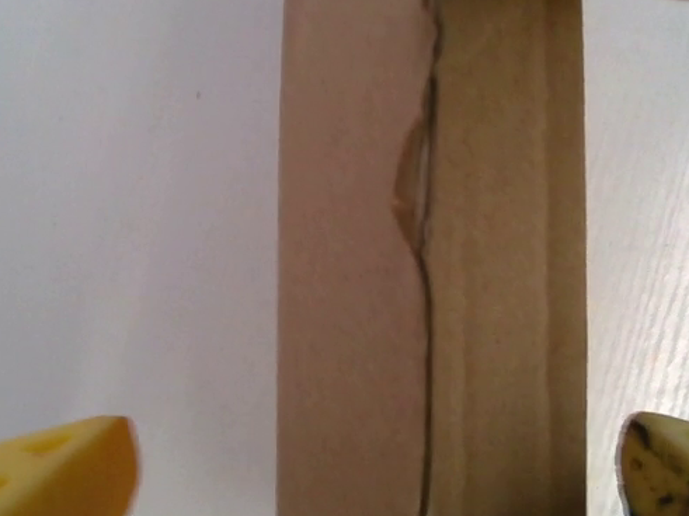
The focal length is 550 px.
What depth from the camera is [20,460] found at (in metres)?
0.072

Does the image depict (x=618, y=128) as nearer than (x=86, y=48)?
Yes

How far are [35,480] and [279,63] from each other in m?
0.152

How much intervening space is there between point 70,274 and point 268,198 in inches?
2.97

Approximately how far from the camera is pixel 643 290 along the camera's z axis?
17.2cm

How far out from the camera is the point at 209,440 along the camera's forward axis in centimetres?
19.0

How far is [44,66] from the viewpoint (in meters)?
0.199

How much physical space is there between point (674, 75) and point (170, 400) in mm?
200

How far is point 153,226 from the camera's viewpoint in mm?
194

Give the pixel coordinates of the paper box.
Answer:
[347,254]

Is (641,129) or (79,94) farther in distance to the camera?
(79,94)

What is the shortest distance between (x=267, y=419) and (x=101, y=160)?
107 mm

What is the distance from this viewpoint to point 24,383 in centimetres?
19.9

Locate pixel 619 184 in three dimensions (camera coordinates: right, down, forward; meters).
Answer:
(0.089, -0.024, 0.173)

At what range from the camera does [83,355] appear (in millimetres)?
196

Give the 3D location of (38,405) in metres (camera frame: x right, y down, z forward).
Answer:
(-0.107, 0.052, 0.198)

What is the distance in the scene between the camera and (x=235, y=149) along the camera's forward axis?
19.0 centimetres
